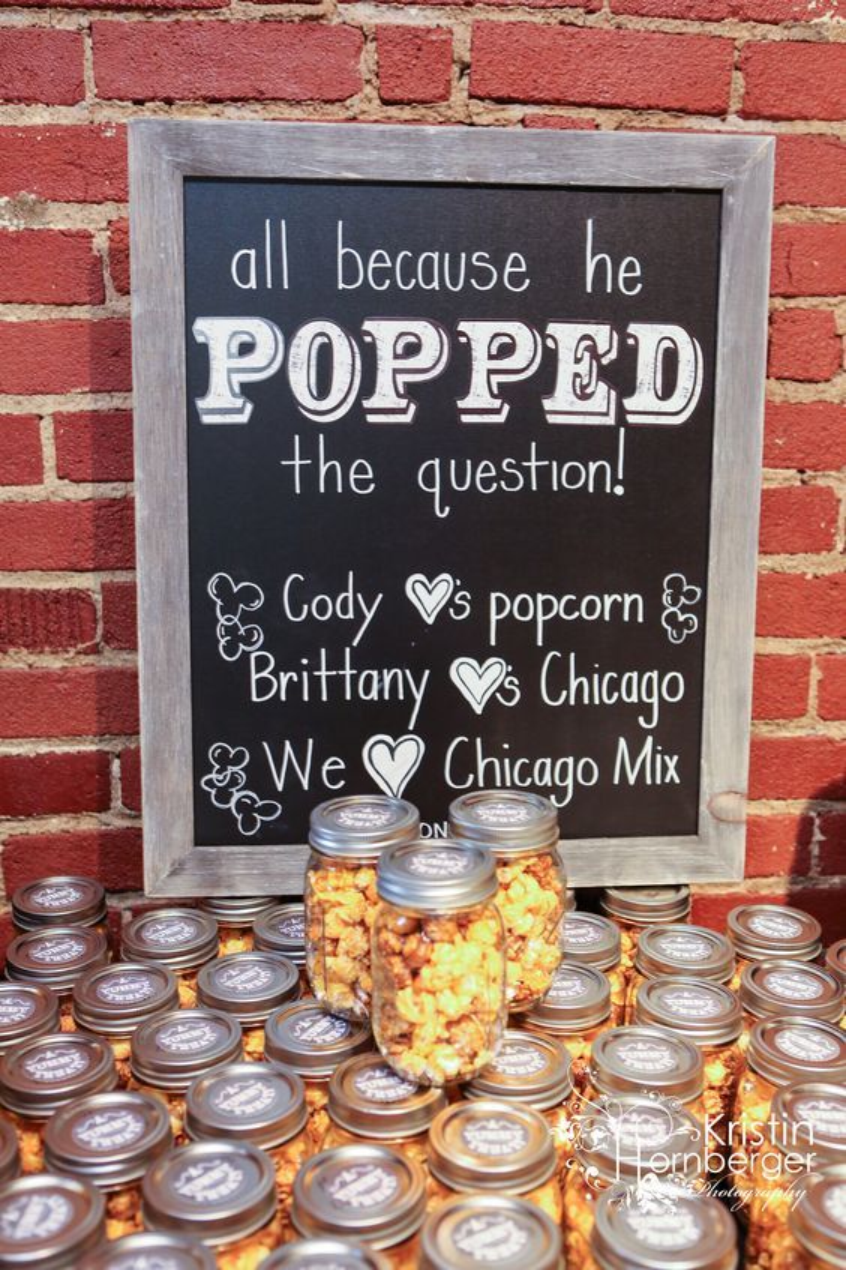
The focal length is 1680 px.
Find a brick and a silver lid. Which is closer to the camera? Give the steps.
Brick: pixel (225, 60), depth ~ 122.2 cm
Silver lid: pixel (210, 1191), depth ~ 90.5 cm
Depths: 90.5 < 122.2
Answer: silver lid
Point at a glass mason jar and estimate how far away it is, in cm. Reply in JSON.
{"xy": [438, 963], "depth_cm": 98.1}
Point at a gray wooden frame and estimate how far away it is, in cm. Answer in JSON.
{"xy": [171, 491], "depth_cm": 119.5}
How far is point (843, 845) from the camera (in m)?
1.386
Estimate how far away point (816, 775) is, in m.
1.369
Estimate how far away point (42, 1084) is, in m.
0.987
